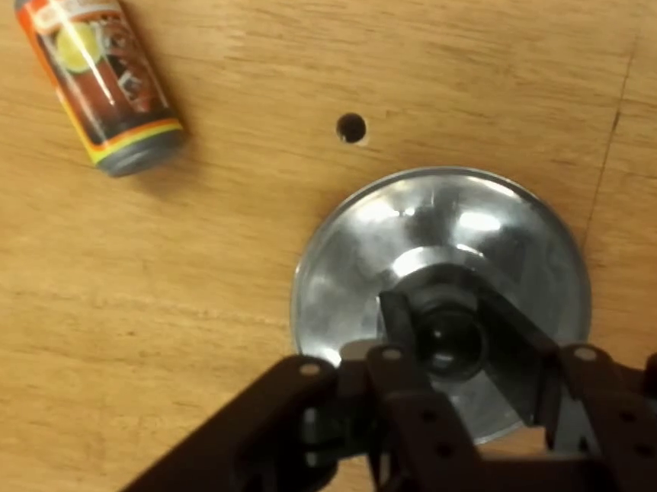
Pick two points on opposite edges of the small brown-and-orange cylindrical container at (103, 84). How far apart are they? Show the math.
True size ≈ 2.8 cm
Edge pixels: (57, 93), (143, 47)
Size in the image = √((143 - 57)² + (93 - 47)²) = 98 px
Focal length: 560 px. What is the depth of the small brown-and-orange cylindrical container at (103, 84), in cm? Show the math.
Distance from the camera = focal length · true size / size in the image = 560 · 2.8 / 98 = 16.0 cm
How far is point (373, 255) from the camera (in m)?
0.177
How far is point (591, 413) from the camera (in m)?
0.097
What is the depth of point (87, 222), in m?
0.198
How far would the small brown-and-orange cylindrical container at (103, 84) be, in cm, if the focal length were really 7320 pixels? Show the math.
Distance from the camera = focal length · true size / size in the image = 7320 · 2.8 / 98 = 209.1 cm
